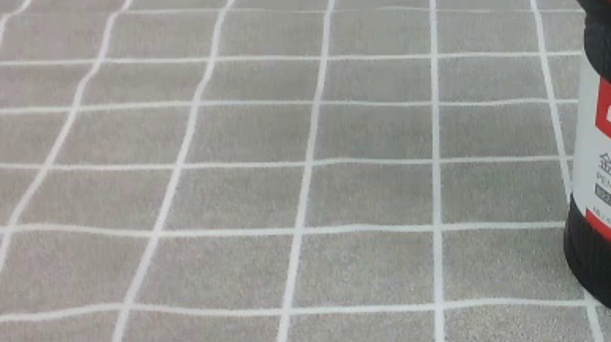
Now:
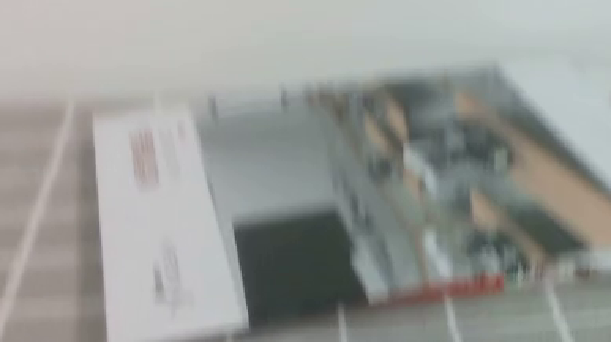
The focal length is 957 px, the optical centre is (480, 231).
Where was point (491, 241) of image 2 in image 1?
out of view
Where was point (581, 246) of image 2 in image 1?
out of view
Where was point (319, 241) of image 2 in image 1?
out of view
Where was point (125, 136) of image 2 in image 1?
out of view
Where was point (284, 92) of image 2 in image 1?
out of view
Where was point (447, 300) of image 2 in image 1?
out of view
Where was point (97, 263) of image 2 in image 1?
out of view
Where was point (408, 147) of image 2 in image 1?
out of view
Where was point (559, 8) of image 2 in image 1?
out of view
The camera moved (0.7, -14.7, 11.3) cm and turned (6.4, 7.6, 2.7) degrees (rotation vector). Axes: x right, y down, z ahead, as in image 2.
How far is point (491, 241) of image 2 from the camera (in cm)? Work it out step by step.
Match in image 1: out of view, so can't triangulate
Depth by eye ≈ 45.6 cm
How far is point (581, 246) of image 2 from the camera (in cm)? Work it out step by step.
Match in image 1: out of view, so can't triangulate
Depth by eye ≈ 45.3 cm
